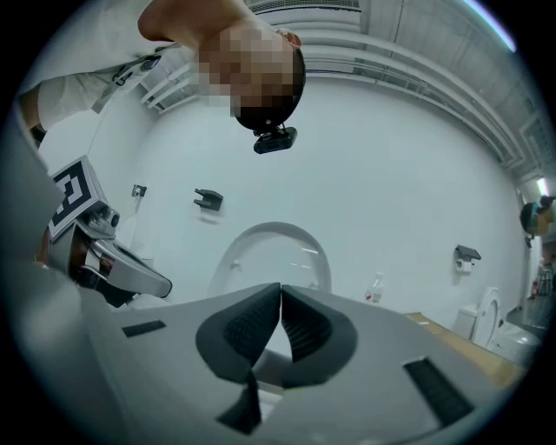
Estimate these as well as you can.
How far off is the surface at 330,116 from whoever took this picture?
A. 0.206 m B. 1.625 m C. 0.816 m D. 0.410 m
C
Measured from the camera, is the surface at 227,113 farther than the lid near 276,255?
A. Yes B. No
A
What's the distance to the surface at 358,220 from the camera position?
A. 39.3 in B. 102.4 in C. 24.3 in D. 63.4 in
C
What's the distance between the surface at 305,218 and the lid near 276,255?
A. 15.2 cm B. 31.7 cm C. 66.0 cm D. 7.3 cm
B
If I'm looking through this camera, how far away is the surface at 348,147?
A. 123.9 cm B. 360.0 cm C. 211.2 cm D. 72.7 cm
D
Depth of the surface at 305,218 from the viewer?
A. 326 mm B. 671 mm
B
